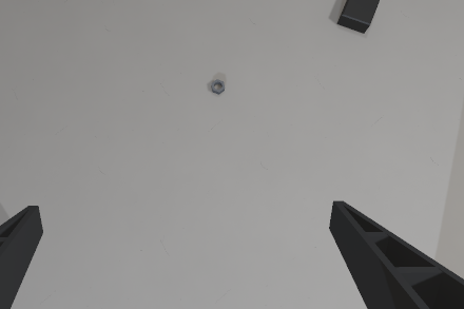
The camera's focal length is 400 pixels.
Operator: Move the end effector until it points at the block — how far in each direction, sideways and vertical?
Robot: Right by 18.0 cm; up by 4.2 cm
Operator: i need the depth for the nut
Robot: 40.9 cm
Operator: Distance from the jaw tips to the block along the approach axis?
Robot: 30.3 cm
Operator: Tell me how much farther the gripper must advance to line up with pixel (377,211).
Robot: 19.0 cm
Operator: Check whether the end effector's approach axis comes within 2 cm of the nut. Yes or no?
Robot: No
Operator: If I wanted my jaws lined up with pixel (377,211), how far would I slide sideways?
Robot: Right by 18.0 cm
